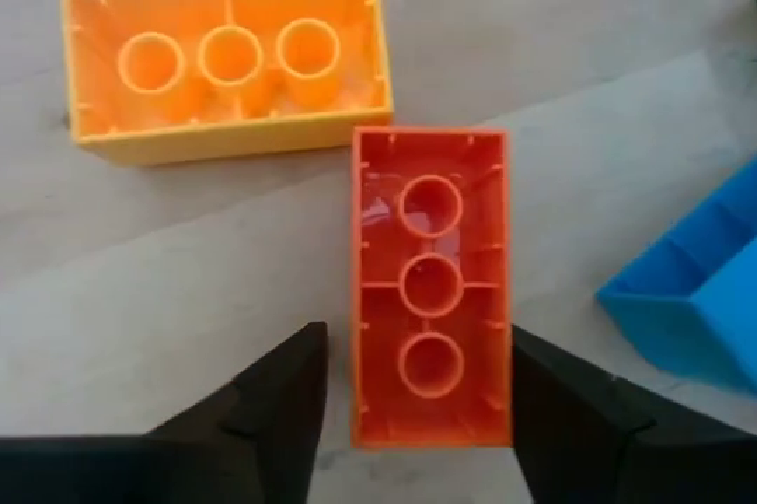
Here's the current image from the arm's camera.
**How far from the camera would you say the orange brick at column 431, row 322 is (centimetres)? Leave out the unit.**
8.8

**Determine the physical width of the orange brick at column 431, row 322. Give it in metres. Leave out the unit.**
0.028

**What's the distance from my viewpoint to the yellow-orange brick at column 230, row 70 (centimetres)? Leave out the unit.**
8.9

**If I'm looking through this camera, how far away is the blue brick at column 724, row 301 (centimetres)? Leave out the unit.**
8.4

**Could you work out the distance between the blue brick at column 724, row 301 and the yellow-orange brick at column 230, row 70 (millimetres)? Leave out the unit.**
104

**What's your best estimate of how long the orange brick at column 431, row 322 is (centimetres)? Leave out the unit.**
5.8

